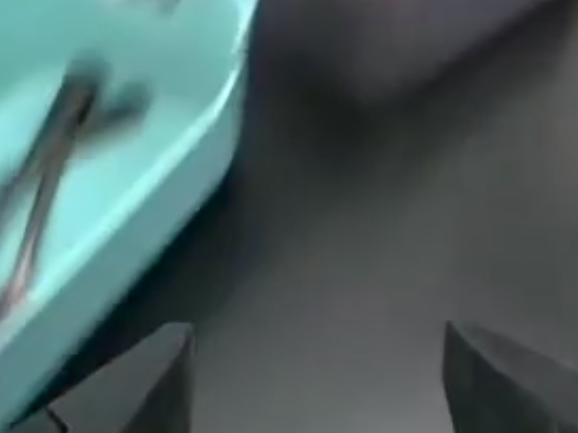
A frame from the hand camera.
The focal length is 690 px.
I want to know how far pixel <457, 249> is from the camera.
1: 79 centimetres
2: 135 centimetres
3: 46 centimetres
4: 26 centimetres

4

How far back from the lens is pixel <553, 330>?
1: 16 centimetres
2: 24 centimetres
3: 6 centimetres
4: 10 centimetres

2

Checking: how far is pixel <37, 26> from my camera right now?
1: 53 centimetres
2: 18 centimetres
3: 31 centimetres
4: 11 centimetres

3

